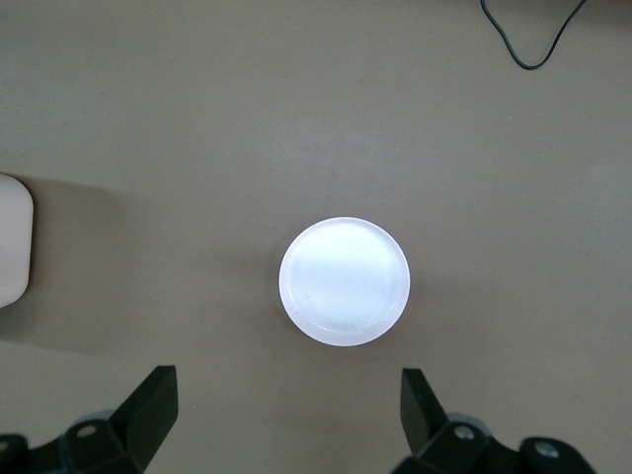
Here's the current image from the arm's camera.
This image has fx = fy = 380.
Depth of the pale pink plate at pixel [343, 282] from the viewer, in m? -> Close to 0.553 m.
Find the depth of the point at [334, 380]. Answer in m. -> The depth is 0.571 m.
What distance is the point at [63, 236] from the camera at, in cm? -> Estimated at 57.2 cm.
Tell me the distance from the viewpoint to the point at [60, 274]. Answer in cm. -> It's 57.8 cm away.
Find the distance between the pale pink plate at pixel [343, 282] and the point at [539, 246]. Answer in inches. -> Roughly 11.2 in in a straight line.
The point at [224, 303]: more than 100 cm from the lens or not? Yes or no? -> no
